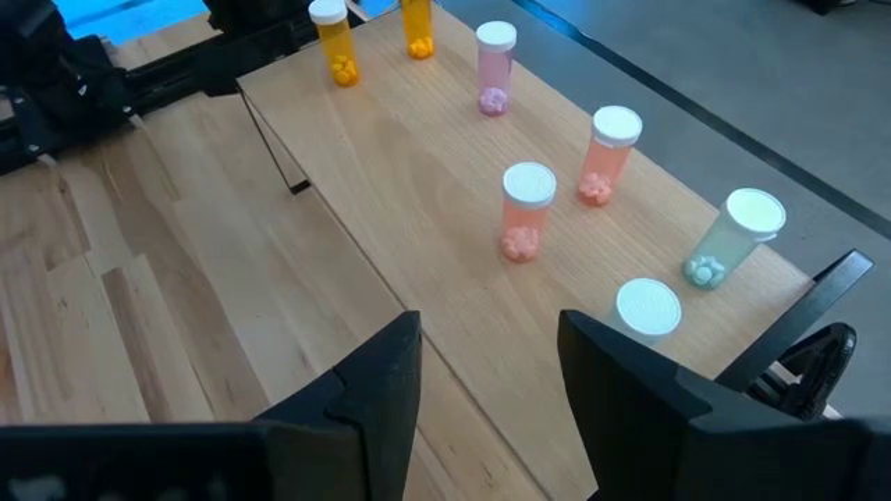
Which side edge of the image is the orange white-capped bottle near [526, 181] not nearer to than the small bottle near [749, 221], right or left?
Right.
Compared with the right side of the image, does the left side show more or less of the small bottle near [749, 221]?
Less.
